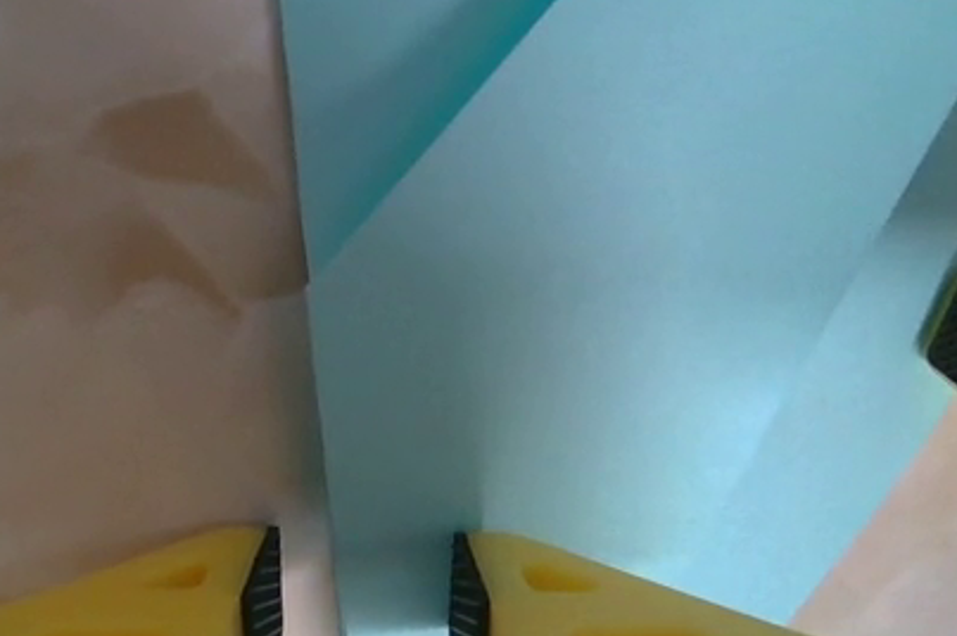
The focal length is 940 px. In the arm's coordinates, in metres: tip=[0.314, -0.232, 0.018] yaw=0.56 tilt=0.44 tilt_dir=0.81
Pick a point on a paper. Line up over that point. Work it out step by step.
Paper: pixel (571, 326)
Going straight down, the gripper lands at: (358, 556)
Offset right in the image ≈ 0.023 m
Offset up in the image ≈ 0.022 m
Image right, in the arm's axes = (cos(yaw), sin(yaw)) = (cos(0.56), sin(0.56)) = (0.847, 0.531)
Image up, in the arm's axes = (-sin(yaw), cos(yaw)) = (-0.531, 0.847)
Move = offset right × image right + offset up × image up = 0.023 × (0.847, 0.531) + 0.022 × (-0.531, 0.847) = (0.008, 0.031) m
Target = tip + move = (0.314, -0.232) + (0.008, 0.031) = (0.322, -0.201) m
Length of the move = √(0.008² + 0.031²) = 0.032 m
Lined up before the move (within 0.02 m)? 0.032 ≥ 0.02, so no
